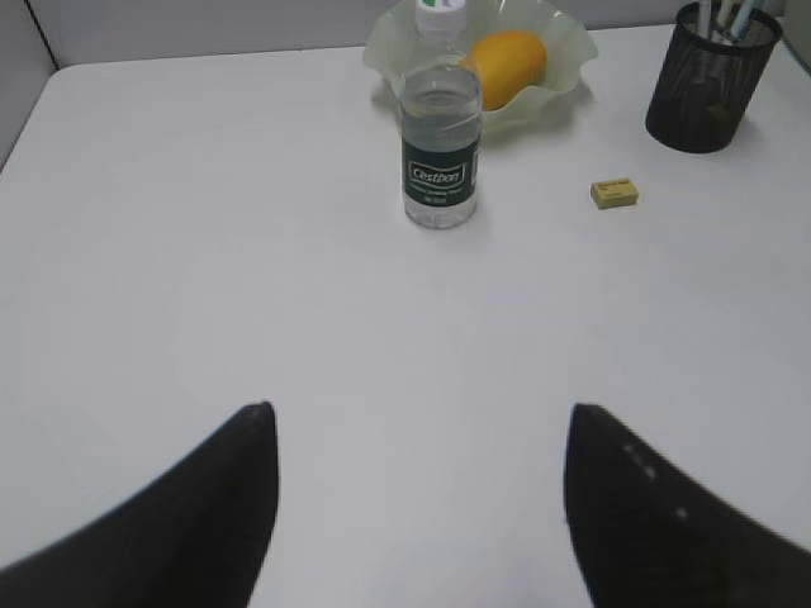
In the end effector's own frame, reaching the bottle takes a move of 2 cm right, 4 cm up and 32 cm forward.
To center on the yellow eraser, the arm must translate right.
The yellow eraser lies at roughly 50 cm from the camera.
